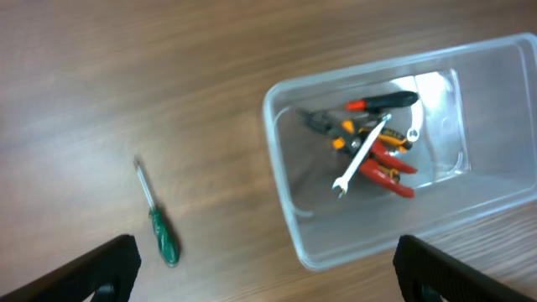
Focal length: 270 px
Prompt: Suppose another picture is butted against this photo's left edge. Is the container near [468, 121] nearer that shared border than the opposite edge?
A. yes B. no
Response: B. no

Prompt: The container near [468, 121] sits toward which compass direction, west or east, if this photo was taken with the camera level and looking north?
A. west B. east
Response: B. east

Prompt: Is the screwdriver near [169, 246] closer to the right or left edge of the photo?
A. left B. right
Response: A. left

